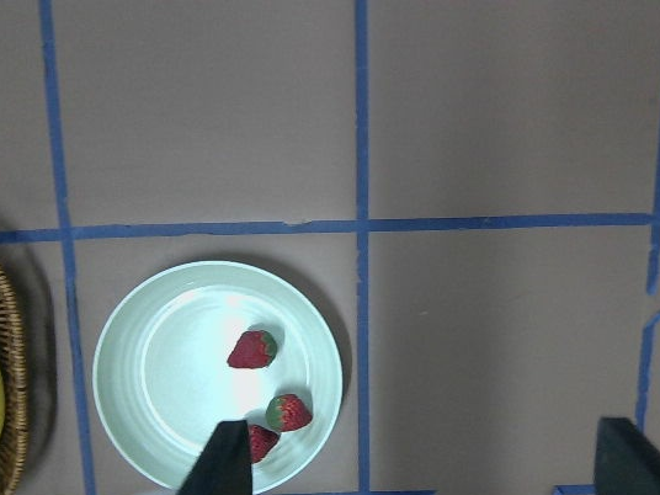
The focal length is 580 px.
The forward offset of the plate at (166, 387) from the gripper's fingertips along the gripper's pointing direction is 29.7 centimetres.
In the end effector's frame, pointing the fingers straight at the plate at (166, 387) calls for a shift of 19.5 centimetres left and 10.3 centimetres down.
